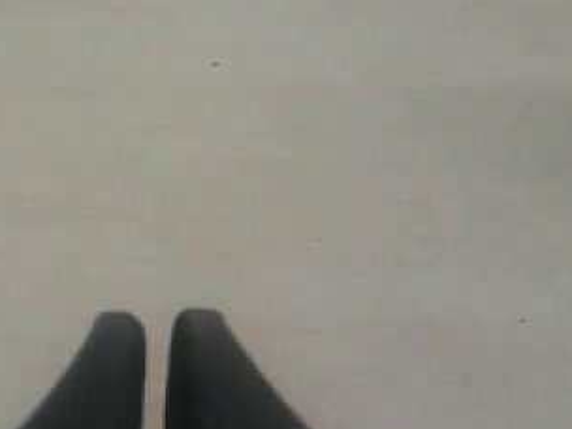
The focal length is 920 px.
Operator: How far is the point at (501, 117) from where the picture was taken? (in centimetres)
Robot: About 49.0 cm.
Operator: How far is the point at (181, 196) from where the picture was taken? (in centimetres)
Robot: About 42.3 cm.
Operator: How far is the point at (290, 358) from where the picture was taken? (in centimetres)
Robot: About 34.7 cm.
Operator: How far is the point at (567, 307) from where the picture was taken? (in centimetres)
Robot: About 37.7 cm.
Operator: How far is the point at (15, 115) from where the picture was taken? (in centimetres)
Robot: About 47.3 cm.
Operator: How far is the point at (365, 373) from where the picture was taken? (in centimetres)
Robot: About 34.4 cm.
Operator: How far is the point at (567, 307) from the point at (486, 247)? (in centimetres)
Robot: About 4.2 cm apart.
